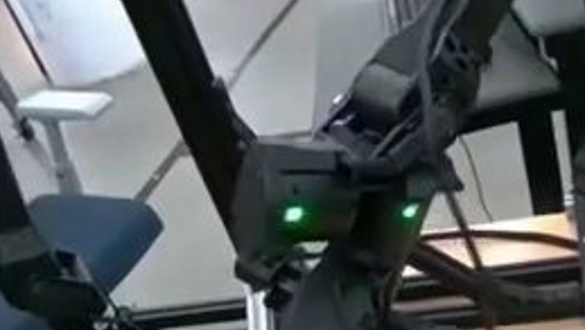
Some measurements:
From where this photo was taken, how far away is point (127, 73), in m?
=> Roughly 4.88 m.
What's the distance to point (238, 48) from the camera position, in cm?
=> The depth is 419 cm.
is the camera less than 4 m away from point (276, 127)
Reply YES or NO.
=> YES
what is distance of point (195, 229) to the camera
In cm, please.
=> The camera is 285 cm from point (195, 229).
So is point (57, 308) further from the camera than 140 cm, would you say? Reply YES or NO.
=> NO
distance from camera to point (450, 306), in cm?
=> It's about 73 cm away.
